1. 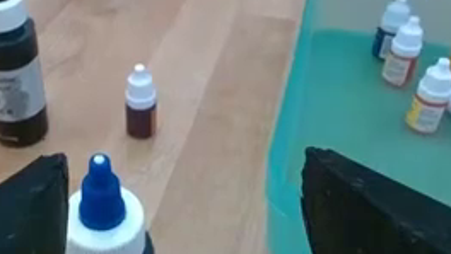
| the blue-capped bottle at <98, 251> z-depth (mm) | 180 |
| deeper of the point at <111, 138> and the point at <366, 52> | point at <366, 52> |
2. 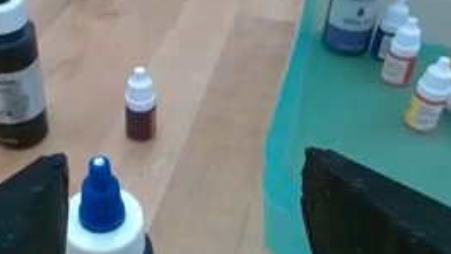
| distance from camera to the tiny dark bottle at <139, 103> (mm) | 337 |
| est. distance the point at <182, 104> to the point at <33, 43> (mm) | 120 |
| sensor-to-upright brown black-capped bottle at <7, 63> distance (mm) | 296 |
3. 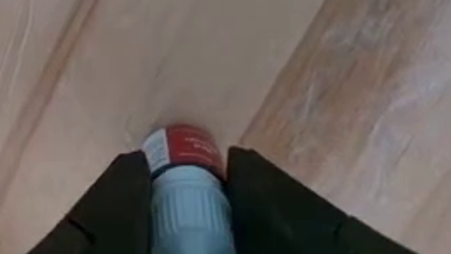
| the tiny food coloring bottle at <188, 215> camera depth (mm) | 90 |
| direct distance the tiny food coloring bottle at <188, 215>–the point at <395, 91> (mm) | 66 |
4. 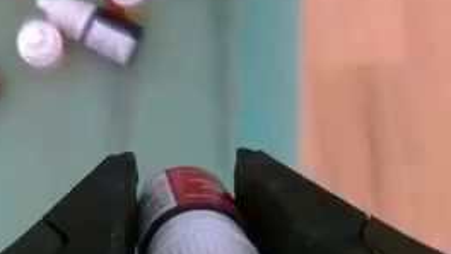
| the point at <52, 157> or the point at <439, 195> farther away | point at <439, 195> |
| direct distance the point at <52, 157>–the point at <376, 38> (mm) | 164 |
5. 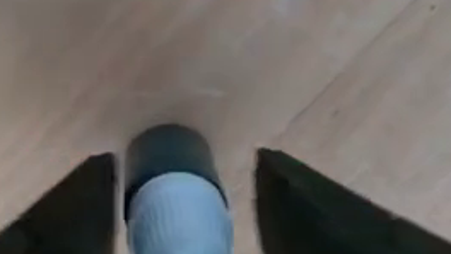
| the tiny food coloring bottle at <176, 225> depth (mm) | 88 |
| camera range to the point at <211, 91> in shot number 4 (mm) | 262 |
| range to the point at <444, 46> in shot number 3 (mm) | 132 |
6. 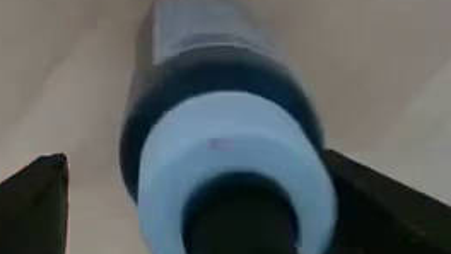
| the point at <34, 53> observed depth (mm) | 165 |
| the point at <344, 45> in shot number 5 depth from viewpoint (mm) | 122 |
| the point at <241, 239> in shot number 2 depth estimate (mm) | 307 |
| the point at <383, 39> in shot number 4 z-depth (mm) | 280 |
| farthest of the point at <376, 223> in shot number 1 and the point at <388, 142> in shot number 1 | point at <388, 142> in shot number 1 |
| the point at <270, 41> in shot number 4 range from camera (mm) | 267 |
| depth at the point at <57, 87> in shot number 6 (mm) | 171 |
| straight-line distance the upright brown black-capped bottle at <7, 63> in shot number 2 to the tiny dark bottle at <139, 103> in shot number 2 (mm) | 83 |
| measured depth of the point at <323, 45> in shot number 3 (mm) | 127 |
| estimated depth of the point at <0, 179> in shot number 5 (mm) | 122 |
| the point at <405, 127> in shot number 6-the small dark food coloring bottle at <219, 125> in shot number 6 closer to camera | small dark food coloring bottle at <219, 125> in shot number 6 |
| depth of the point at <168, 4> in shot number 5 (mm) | 113 |
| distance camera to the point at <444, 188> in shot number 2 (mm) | 352 |
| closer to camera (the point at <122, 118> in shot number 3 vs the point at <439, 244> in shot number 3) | point at <122, 118> in shot number 3 |
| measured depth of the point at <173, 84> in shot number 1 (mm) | 402 |
